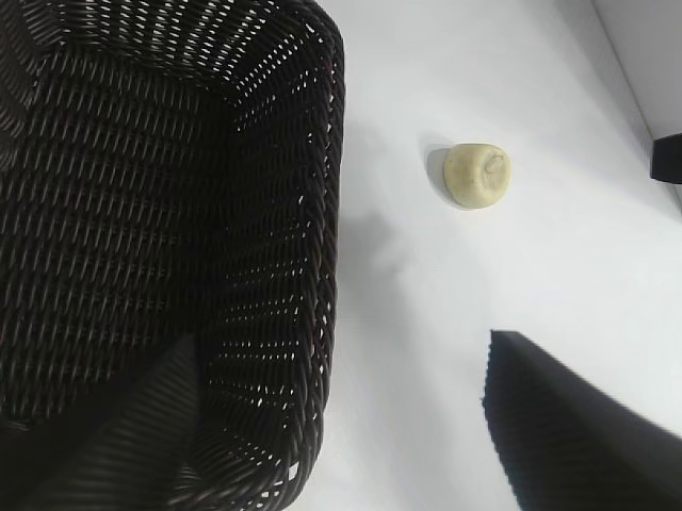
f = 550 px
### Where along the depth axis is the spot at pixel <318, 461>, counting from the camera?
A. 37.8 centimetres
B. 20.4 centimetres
A. 37.8 centimetres

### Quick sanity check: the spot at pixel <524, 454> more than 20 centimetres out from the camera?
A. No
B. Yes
A. No

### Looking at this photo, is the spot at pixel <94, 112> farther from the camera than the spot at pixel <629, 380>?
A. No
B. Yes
A. No

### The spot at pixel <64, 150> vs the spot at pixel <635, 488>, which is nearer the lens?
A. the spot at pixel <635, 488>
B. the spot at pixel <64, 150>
A. the spot at pixel <635, 488>

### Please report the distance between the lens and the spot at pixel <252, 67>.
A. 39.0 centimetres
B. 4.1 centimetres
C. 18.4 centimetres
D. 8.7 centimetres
A. 39.0 centimetres

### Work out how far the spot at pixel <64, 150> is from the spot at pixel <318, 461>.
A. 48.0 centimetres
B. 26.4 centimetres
B. 26.4 centimetres

